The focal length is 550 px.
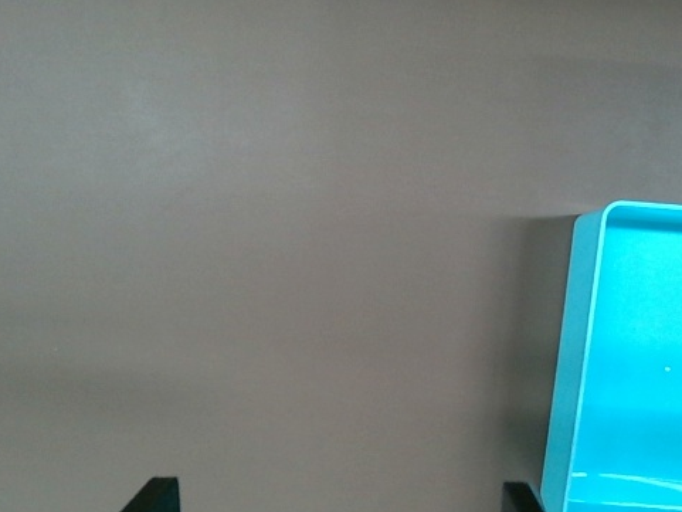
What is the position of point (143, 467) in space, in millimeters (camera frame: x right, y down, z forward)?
(-211, 227, 589)

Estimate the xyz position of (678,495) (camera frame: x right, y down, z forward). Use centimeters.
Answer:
(35.2, 25.0, 52.8)

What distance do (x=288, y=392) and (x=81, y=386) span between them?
0.22m

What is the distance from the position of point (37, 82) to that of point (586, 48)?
20.88 inches

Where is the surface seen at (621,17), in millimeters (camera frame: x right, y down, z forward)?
(262, -222, 505)

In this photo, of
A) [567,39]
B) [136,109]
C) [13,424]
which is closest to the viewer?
[567,39]

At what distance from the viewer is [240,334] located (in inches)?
22.28

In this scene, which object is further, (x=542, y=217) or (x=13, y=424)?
(x=13, y=424)

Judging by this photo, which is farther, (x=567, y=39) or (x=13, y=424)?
(x=13, y=424)

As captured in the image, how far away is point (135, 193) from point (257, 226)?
0.415 ft

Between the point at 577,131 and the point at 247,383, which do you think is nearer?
the point at 577,131

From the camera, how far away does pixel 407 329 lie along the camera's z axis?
0.55 metres

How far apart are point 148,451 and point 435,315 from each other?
338 millimetres

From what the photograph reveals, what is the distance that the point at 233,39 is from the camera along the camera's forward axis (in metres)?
0.55

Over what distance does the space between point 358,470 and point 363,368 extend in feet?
0.36

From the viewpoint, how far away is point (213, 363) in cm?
57.1

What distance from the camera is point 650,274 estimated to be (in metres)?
0.52

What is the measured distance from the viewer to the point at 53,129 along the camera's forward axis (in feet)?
1.87

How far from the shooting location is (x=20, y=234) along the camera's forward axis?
22.95 inches

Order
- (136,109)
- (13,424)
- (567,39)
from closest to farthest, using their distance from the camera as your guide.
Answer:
(567,39)
(136,109)
(13,424)

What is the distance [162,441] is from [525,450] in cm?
38.2

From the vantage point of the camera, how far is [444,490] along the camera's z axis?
0.56m

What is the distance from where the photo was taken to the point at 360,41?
53.2 centimetres
